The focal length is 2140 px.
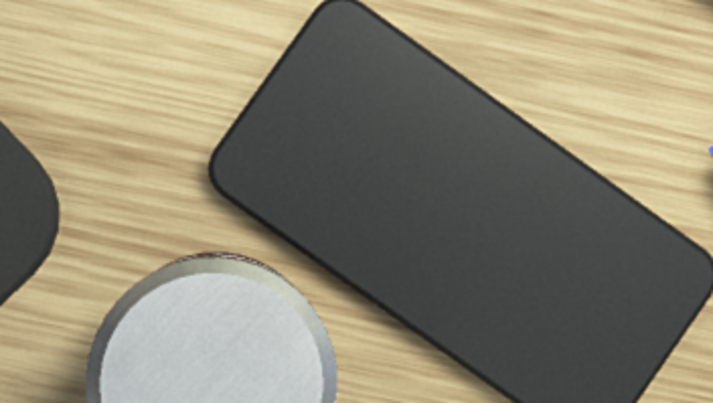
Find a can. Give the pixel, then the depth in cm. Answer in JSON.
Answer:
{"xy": [211, 381], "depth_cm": 56.2}

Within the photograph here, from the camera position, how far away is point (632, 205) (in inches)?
26.93

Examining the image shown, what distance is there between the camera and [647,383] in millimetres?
684

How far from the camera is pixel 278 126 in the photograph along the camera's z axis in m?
0.678

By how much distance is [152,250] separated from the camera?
683mm

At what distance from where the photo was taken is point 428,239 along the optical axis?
0.680 metres

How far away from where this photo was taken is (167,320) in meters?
0.562

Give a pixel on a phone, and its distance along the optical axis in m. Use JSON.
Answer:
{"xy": [462, 221], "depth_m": 0.681}
